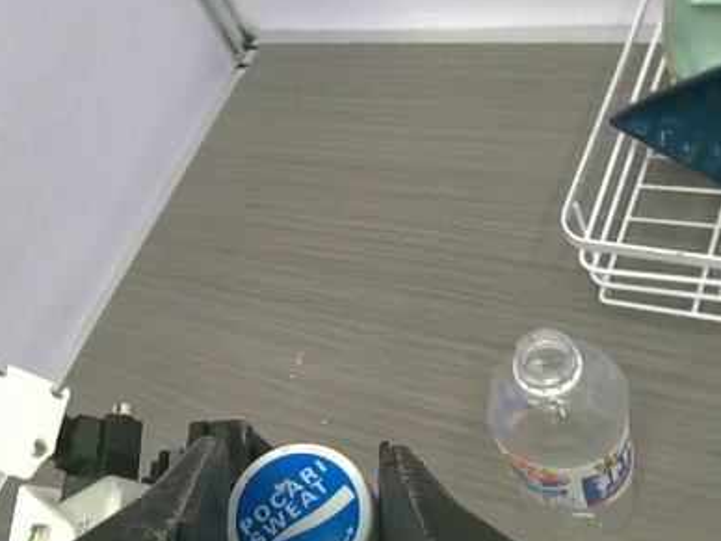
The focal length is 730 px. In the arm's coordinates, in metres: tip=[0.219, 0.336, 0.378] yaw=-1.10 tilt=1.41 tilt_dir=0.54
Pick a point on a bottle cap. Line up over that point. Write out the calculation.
Bottle cap: at (301, 504)
Where the gripper would land: (308, 466)
Error right in the picture ~ 0.004 m
Error up in the picture ~ -0.013 m
Picture right, in the arm's axes = (cos(yaw), sin(yaw)) = (cos(-1.10), sin(-1.10)) = (0.454, -0.891)
Picture up, in the arm's axes = (-sin(yaw), cos(yaw)) = (0.891, 0.454)
Move = error right * picture right + error up * picture up = 0.004 * (0.454, -0.891) + (-0.013) * (0.891, 0.454) = (-0.010, -0.009) m
New position = tip + move = (0.219, 0.336) + (-0.010, -0.009) = (0.209, 0.327) m
Distance to move = sqrt((-0.010)**2 + (-0.009)**2) = 0.013 m
Already lined up (within 0.02 m)? 0.013 < 0.02, so yes
